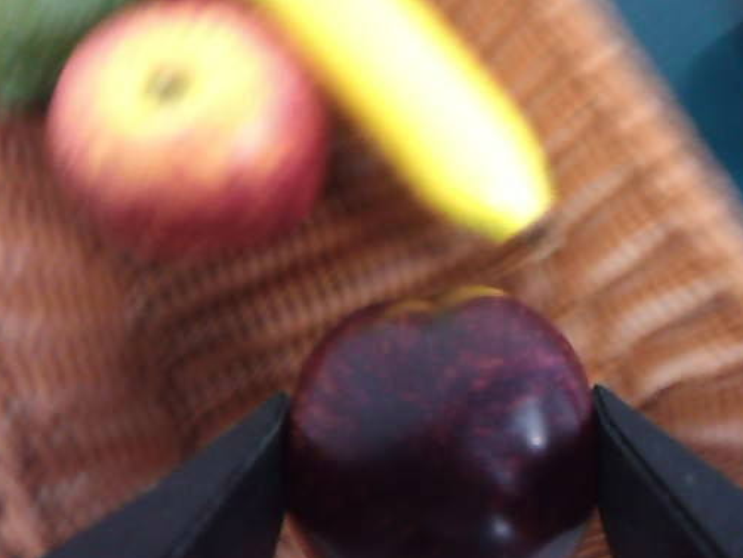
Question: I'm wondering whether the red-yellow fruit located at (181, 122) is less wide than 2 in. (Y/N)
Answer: N

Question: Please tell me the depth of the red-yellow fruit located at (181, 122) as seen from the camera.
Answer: 6.4 in

